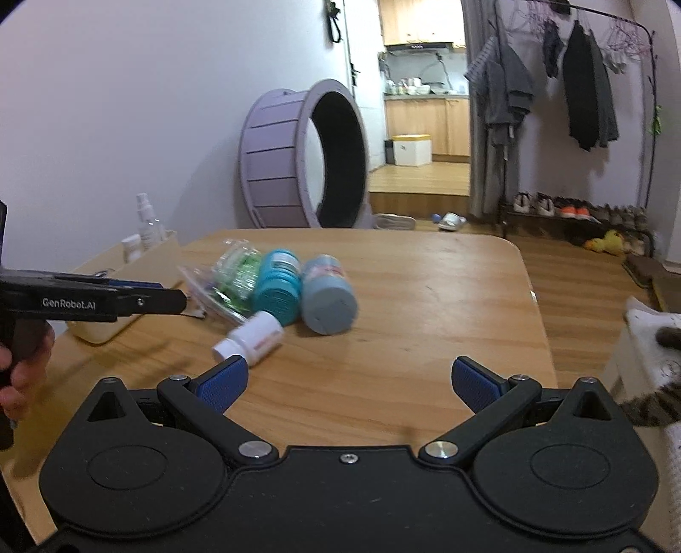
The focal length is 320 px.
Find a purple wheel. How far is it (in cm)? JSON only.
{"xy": [297, 161], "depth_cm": 107.6}
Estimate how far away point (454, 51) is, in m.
2.83
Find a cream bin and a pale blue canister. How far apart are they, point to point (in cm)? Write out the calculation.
Cream bin: at (127, 272), depth ~ 31.3 cm
Pale blue canister: at (327, 297), depth ~ 26.8 cm
Gap across the image ~ 24.7 cm
Depth gap = 31.3 - 26.8 = 4.5 cm
Total distance = sqrt(gap across the image**2 + depth gap**2) = sqrt(24.7**2 + 4.5**2) = 25.1 cm
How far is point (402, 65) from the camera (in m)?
3.15
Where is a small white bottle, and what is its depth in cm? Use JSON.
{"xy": [251, 335], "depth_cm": 24.6}
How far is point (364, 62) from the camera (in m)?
2.48
